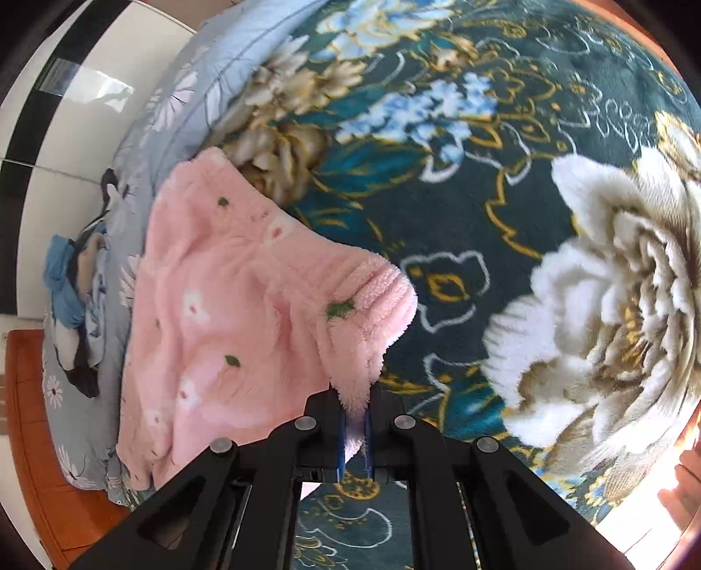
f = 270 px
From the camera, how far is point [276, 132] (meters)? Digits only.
0.242
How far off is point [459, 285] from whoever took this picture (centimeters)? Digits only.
15.1
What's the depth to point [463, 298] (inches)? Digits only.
5.9
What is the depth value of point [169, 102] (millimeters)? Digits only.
289
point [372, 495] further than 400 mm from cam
nope
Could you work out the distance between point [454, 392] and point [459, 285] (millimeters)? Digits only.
65
